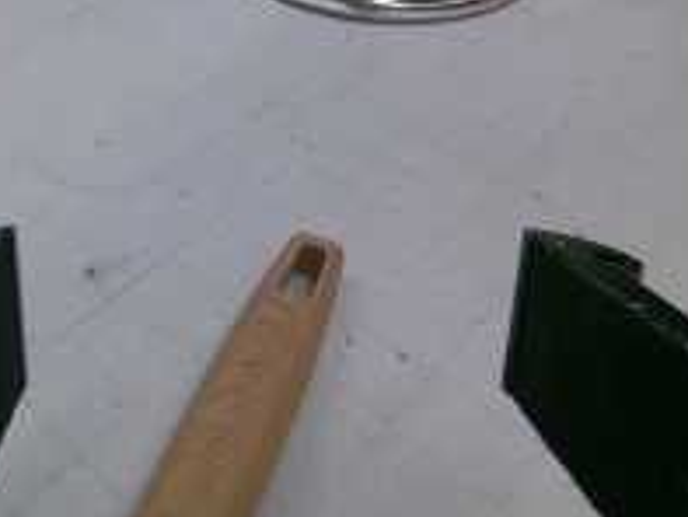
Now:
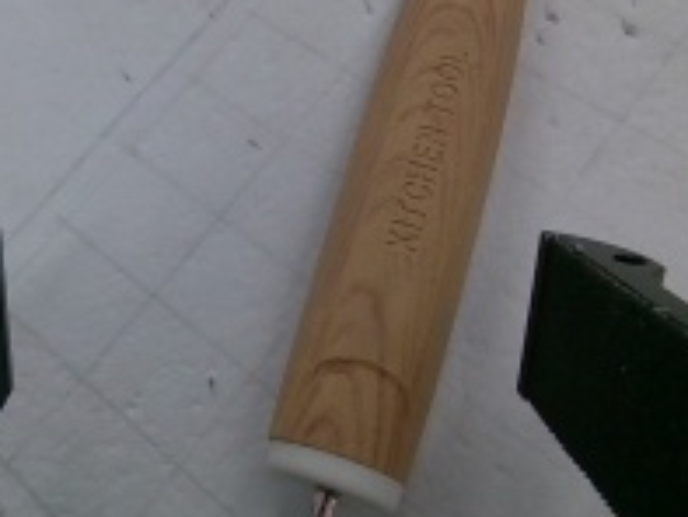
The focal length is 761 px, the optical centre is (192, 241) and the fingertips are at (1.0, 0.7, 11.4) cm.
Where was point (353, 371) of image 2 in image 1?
out of view
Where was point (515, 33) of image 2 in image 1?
[314, 347]
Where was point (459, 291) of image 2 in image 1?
out of view
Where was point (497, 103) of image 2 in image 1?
[291, 395]
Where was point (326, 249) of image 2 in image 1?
[148, 488]
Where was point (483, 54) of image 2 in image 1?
[284, 358]
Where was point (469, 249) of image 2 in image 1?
[255, 502]
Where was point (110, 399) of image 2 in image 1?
out of view
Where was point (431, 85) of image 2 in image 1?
[242, 375]
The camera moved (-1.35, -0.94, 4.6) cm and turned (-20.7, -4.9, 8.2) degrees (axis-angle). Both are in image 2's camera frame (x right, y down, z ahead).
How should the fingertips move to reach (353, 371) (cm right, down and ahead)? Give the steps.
Same point in image 1: out of view, so can't triangulate
Estimated depth: about 10.9 cm
Right of the camera = (x - centre x) * depth / focal length = (353 - 192) * 10.9 / 761 = 2.3 cm
Down from the camera = (y - centre y) * depth / focal length = (371 - 241) * 10.9 / 761 = 1.9 cm
Offset = (right, down, depth) - fingertips = (2.3, 1.9, 10.9) - (1.0, 0.7, 11.4) = (1.3, 1.2, -0.5) cm
Between the fingers? yes
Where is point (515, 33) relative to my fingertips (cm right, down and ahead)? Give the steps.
Same point in image 1: (314, 347)
Lens distortion: small
Corrected for the turn = (314, 347) rotated by (20.7, 4.9, -8.2) degrees = (380, 44)
Parallax in x = 380 - 515 = -135 px
Pixels from centre = 380 - 192 = 188 px
Depth = (focal length * move right - pixels from centre * move ahead) / parallax = (761 * (-1.35) - 188 * 4.6) / (-135) = (-1027.35 - 864.8) / (-135) = -1892.15 / (-135) = 14.0 cm
Right of the camera = (x - centre x) * depth / focal length = (515 - 192) * 14.0 / 761 = 5.9 cm
Down from the camera = (y - centre y) * depth / focal length = (33 - 241) * 14.0 / 761 = -3.8 cm
Offset = (right, down, depth) - fingertips = (5.9, -3.8, 14.0) - (1.0, 0.7, 11.4) = (4.9, -4.5, 2.6) cm
Between the fingers? no
